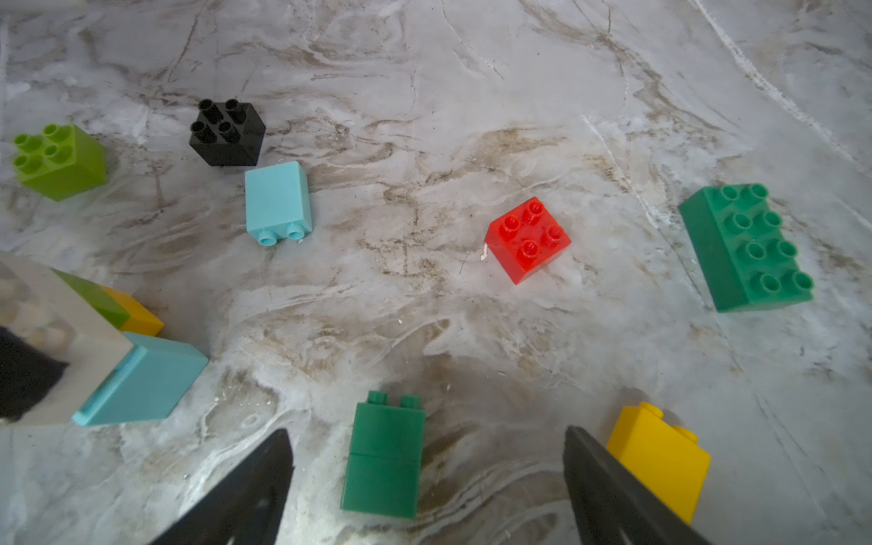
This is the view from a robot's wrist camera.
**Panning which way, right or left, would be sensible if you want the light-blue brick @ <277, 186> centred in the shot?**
Left.

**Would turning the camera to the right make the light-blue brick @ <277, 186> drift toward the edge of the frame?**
Yes.

